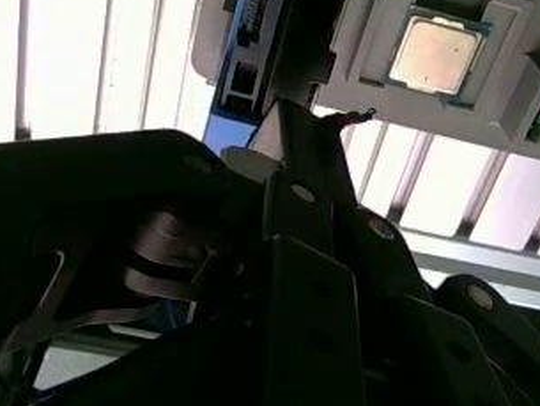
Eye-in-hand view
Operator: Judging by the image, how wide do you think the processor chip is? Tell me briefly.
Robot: Measured across, the processor chip comes to 1.3 inches.
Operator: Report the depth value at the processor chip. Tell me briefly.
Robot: The camera is separated from the processor chip by 11.8 inches.
